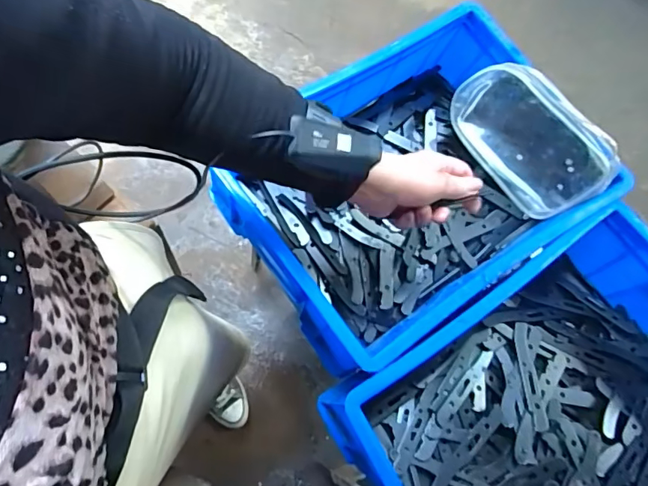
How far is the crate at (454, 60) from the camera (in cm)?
58.2
